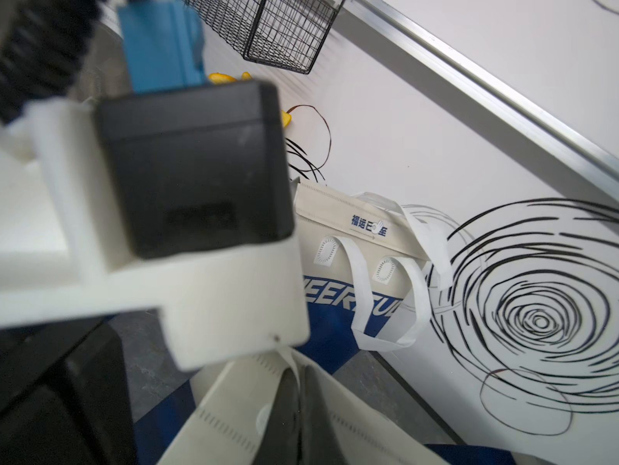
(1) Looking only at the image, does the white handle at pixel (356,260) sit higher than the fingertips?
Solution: Yes.
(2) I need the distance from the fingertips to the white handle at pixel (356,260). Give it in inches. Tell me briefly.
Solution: Approximately 6.7 in.
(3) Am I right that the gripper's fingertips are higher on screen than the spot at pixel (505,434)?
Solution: Yes.
